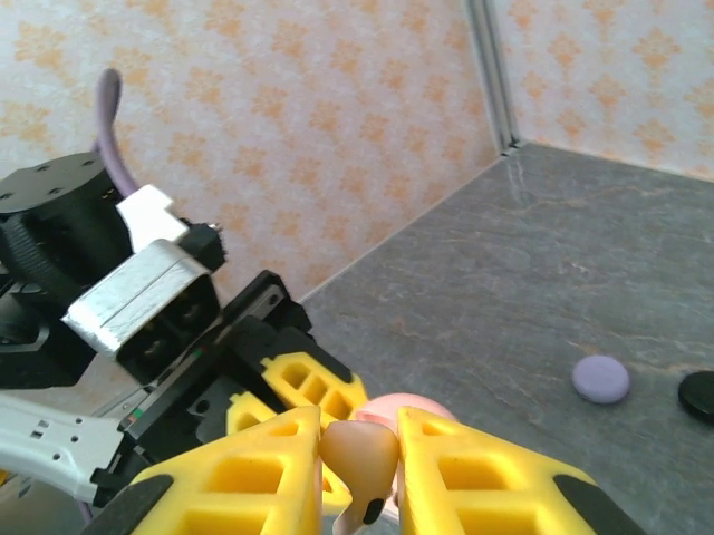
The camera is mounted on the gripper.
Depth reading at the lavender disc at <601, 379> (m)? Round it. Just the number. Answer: 0.41
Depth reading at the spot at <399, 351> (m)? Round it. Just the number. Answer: 0.56
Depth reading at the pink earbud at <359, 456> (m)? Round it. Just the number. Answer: 0.08
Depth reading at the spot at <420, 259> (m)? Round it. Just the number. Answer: 0.69
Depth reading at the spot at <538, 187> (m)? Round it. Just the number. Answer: 0.71
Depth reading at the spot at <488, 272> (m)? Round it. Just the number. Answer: 0.61
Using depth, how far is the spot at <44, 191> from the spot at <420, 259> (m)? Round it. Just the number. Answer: 0.55
